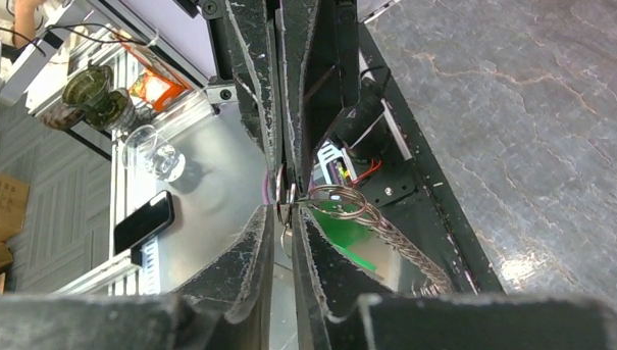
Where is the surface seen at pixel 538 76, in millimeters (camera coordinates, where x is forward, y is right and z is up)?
(571, 295, 127)

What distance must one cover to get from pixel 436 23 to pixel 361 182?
283mm

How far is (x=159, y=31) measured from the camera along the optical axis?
0.746m

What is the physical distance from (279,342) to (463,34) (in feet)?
1.676

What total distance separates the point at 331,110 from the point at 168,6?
24.31 inches

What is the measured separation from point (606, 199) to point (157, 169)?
27.11 inches

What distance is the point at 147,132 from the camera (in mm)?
833

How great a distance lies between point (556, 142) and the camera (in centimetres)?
52.7

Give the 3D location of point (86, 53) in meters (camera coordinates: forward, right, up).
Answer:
(1.234, -0.646, 0.353)

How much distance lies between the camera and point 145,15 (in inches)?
28.28

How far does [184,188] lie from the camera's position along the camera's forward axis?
81.1cm

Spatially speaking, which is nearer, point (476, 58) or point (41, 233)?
point (476, 58)

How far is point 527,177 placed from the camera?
52.6cm

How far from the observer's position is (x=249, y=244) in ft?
0.345

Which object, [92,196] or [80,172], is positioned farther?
[80,172]

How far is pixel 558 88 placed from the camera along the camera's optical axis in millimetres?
552

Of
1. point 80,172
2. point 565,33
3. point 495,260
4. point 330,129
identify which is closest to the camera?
point 330,129
